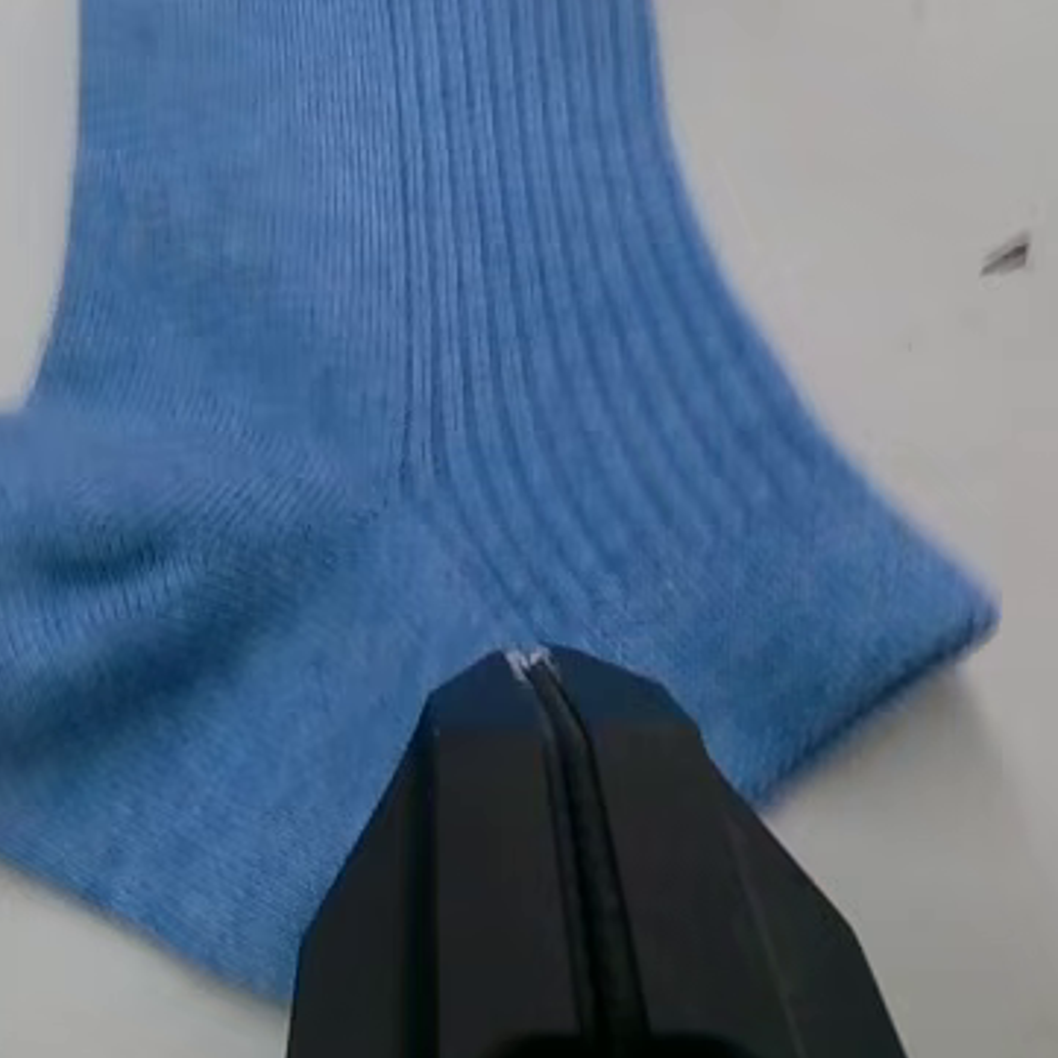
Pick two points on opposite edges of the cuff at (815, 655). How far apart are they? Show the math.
True size ≈ 2.1 cm
Endpoints: (732, 538), (861, 719)
Size in the image = √((861 − 732)² + (719 − 538)²) = 222 px
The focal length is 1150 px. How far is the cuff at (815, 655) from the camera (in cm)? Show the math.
Depth = focal length × true size / size in the image = 1150 × 2.1 / 222 = 10.9 cm
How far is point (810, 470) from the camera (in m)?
0.116
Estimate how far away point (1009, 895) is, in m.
0.100
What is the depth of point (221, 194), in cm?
14.3
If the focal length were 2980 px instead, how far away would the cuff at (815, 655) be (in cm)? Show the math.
Depth = focal length × true size / size in the image = 2980 × 2.1 / 222 = 28.2 cm
